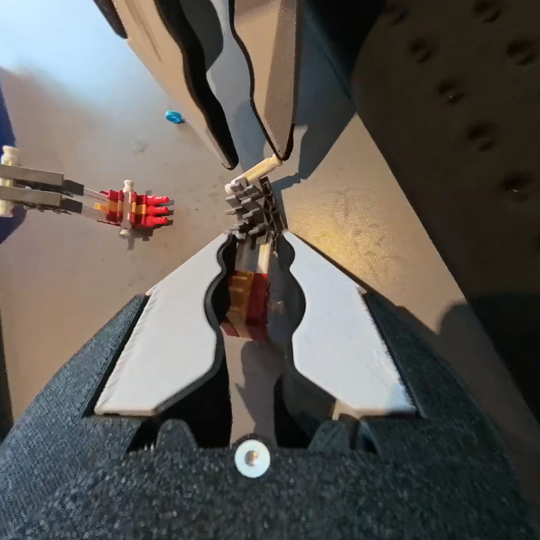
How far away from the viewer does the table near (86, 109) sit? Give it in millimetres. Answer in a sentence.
Relative to the camera, the table near (86, 109) sits at a depth of 222 millimetres.
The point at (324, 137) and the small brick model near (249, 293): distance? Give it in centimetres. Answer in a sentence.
The distance of the point at (324, 137) from the small brick model near (249, 293) is about 9 centimetres.
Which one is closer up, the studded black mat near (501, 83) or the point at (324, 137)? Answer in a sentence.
Depth-wise, of the studded black mat near (501, 83) and the point at (324, 137), the nearer is the studded black mat near (501, 83).
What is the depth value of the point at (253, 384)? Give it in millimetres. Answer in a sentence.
Looking through the camera, the point at (253, 384) is about 158 millimetres away.
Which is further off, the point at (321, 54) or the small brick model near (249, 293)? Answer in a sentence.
Of the pair the point at (321, 54) and the small brick model near (249, 293), the one farther out is the point at (321, 54).
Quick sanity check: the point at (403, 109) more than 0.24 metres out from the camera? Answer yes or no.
no
